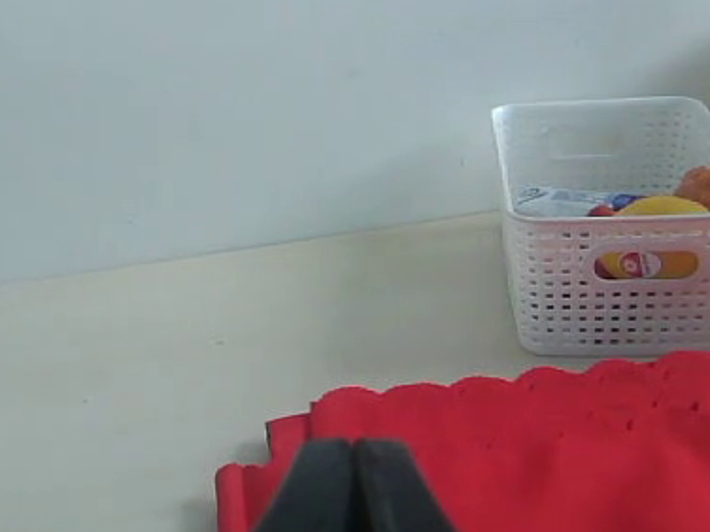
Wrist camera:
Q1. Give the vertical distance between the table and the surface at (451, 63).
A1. 12.2 cm.

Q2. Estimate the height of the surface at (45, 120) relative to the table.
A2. 11.9 cm.

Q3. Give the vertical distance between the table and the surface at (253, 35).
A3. 16.0 cm.

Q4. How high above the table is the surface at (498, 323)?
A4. 0.0 cm.

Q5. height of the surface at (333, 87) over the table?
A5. 11.6 cm.

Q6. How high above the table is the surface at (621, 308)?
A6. 3.3 cm.

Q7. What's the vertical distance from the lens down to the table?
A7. 29.4 cm.

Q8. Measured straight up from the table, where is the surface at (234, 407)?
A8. 0.0 cm.

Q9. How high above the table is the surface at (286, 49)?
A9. 14.7 cm.

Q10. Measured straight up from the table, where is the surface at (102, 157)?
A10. 8.7 cm.

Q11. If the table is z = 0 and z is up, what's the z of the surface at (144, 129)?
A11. 10.3 cm.

